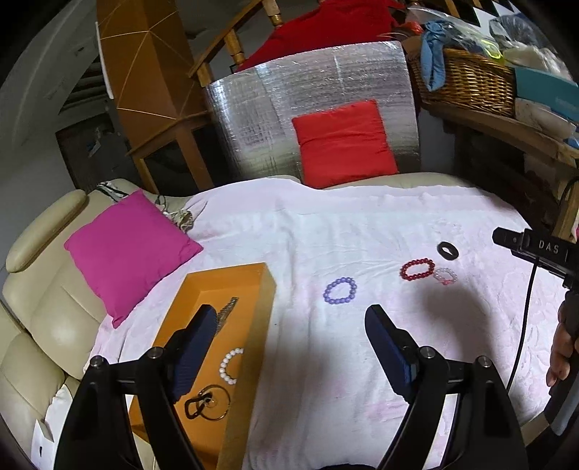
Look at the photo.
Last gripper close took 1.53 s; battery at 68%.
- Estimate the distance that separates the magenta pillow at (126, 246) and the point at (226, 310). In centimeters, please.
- roughly 42.6 cm
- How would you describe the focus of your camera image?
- Mostly sharp and clear.
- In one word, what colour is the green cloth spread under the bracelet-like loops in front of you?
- White
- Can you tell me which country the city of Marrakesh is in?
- Marrakesh is in Morocco.
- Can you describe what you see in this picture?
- A surface draped in white cloth holds an open wooden box and several small bracelet-like loops, with cushions and a silver foil panel around it and black gripper parts in the foreground.
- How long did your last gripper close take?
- My last gripper close took 1.53 s.
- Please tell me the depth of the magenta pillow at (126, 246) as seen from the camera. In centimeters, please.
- roughly 56.1 cm
